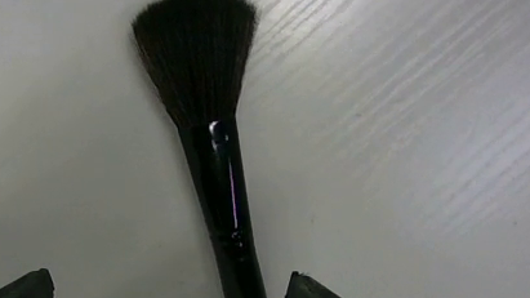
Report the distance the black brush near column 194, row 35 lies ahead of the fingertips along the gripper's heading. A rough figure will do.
The approach-axis offset between the TCP and the black brush near column 194, row 35 is 0.06 meters.
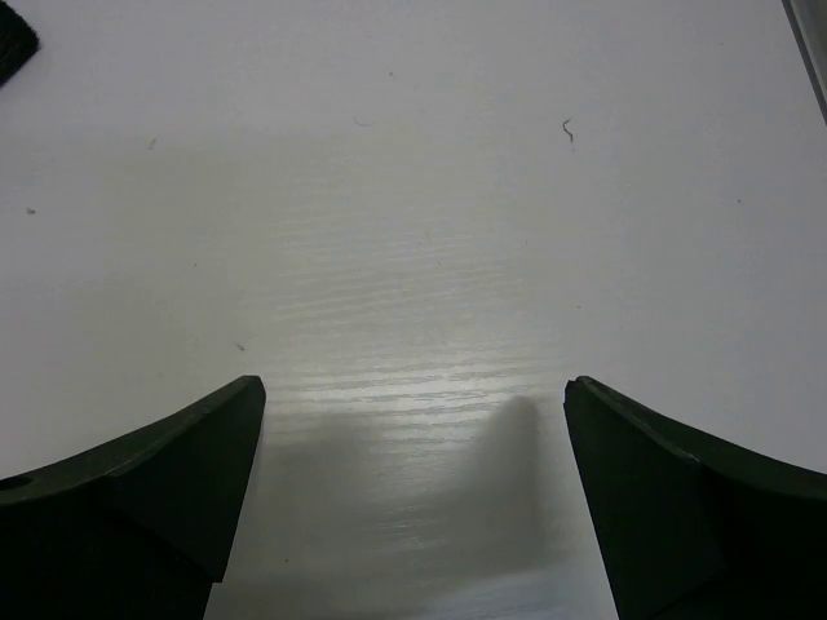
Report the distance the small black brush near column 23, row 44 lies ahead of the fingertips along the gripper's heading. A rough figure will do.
The approach-axis offset between the TCP and the small black brush near column 23, row 44 is 0.09 meters.
